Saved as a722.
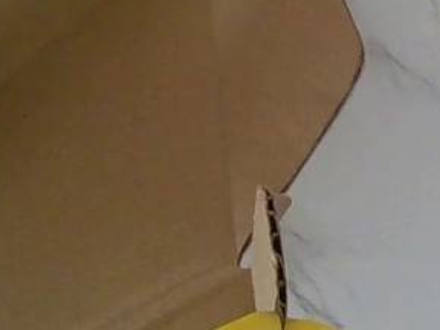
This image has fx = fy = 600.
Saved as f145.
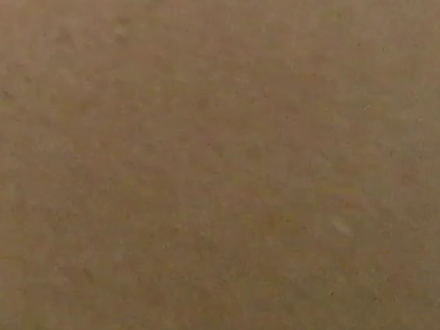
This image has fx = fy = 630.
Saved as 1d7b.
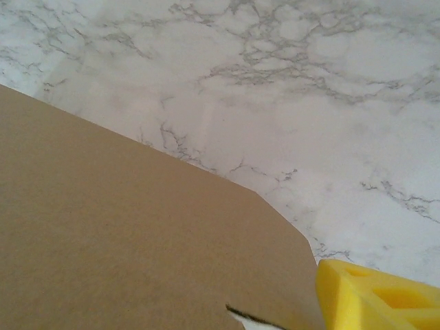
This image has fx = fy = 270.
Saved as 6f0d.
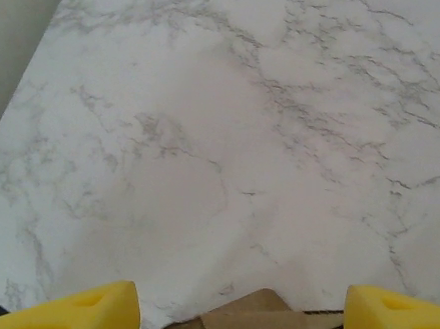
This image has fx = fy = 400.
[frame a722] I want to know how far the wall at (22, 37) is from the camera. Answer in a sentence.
It's about 29.3 cm away.

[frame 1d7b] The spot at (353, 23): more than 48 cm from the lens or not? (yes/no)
No.

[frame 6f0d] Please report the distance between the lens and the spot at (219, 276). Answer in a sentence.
The camera is 29.1 cm from the spot at (219, 276).

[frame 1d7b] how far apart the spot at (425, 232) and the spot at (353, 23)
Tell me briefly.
Estimated: 21.9 cm.

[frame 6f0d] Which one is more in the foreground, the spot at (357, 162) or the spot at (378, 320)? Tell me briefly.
The spot at (378, 320), it seems.

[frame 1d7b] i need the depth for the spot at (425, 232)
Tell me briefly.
25.3 cm or so.

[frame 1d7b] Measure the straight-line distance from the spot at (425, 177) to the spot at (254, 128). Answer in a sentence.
It's about 17.1 cm.

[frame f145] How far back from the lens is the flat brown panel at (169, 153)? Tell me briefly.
Somewhere near 6.0 cm.

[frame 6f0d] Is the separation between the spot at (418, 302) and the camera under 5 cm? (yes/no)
No.

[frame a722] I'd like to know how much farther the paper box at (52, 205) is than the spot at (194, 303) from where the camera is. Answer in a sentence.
The paper box at (52, 205) is 5.1 cm farther back.

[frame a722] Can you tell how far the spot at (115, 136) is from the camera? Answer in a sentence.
It's 24.5 cm away.

